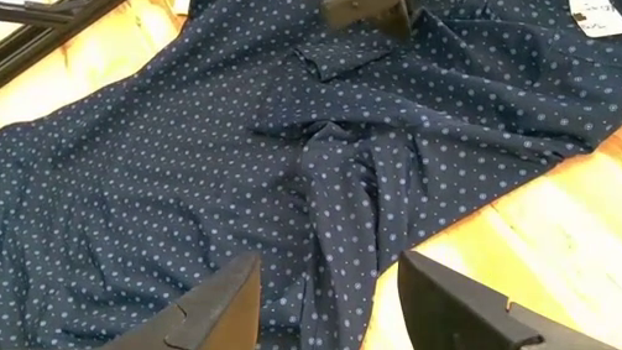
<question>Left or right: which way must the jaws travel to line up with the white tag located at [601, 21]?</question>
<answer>right</answer>
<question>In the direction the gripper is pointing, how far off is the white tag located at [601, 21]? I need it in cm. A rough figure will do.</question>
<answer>27</answer>
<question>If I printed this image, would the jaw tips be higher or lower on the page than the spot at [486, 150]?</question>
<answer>lower</answer>
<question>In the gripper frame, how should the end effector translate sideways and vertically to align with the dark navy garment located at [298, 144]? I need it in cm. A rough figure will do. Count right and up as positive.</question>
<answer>-1, -3</answer>
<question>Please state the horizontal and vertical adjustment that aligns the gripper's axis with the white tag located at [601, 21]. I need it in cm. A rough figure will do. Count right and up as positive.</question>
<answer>25, 8</answer>
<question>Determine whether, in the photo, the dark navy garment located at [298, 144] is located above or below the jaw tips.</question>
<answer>above</answer>
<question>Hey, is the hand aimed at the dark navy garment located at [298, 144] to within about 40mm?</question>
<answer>yes</answer>
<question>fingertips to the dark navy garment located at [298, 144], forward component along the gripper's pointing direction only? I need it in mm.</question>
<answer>287</answer>
